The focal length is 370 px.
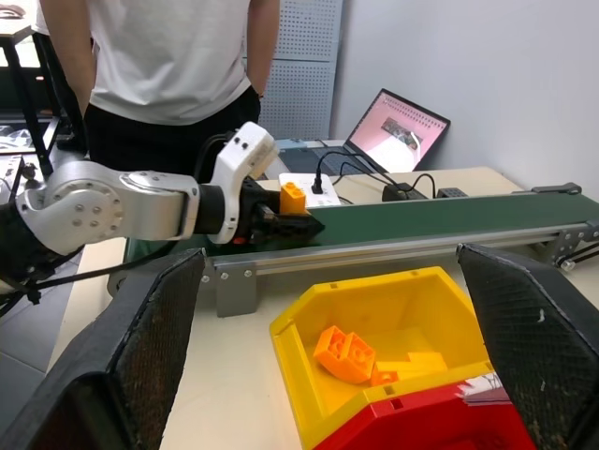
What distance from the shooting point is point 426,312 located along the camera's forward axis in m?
0.375

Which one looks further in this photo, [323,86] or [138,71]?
[323,86]

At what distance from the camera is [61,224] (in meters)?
0.279

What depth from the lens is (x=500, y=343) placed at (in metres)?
0.083

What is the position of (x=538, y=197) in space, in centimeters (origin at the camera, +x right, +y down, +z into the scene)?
(37.3, -4.2, 55.8)

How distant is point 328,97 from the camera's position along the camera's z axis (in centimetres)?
162.5

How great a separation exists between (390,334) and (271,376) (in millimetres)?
132

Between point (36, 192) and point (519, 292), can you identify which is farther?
point (36, 192)

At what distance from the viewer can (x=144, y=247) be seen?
14.91 inches

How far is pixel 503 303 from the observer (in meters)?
0.082

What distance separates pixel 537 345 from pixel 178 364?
2.92 inches

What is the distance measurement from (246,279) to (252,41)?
0.724 m

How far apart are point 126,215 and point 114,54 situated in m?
0.605

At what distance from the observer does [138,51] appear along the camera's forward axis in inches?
29.26

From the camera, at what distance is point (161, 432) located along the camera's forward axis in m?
0.072

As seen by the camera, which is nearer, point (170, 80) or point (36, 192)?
point (36, 192)

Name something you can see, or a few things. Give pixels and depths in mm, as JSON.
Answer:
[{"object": "block", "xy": [292, 197], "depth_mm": 392}, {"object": "person", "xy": [160, 56], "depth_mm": 756}]

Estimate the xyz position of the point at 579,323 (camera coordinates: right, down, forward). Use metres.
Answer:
(0.049, 0.017, 0.062)
